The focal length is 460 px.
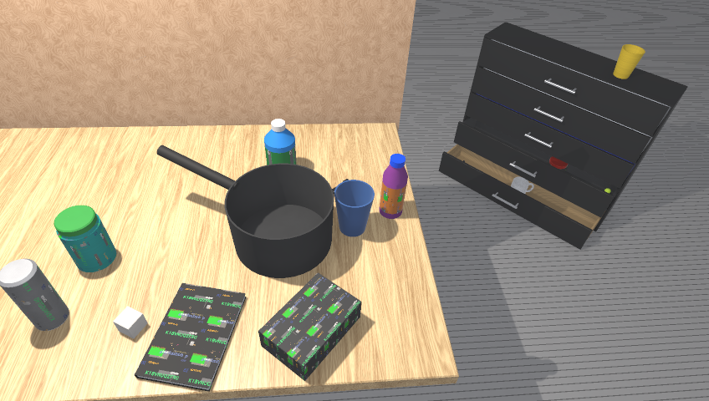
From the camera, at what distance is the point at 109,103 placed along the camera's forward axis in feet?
3.690

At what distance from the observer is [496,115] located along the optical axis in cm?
220.1

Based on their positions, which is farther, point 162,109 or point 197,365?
point 162,109

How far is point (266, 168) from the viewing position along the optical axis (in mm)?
920

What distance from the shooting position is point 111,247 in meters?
0.861

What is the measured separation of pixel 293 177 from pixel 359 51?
36.1 cm

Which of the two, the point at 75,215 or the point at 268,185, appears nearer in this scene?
the point at 75,215

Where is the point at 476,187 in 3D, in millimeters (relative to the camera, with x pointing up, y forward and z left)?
(65, 2305, -610)

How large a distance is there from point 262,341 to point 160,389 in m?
0.168

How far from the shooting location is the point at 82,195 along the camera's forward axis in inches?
39.24

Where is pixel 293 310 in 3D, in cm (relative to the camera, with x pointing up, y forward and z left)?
(-18.1, 76.2, 10.0)

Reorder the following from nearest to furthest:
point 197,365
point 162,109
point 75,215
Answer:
point 197,365 → point 75,215 → point 162,109

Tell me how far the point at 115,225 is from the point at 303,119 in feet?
1.683

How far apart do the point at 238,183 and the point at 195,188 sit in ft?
0.629

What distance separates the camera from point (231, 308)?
0.803 meters

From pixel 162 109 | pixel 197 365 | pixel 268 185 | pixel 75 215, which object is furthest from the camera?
pixel 162 109

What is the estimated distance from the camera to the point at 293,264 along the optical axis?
84.3 centimetres

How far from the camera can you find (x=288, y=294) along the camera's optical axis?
843mm

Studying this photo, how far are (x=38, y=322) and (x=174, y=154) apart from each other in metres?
0.361

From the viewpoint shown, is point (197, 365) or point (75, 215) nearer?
point (197, 365)

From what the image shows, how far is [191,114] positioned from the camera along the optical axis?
1168 mm

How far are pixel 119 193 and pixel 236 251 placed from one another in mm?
324

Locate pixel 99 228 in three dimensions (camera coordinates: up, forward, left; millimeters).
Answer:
(-49, 814, 450)
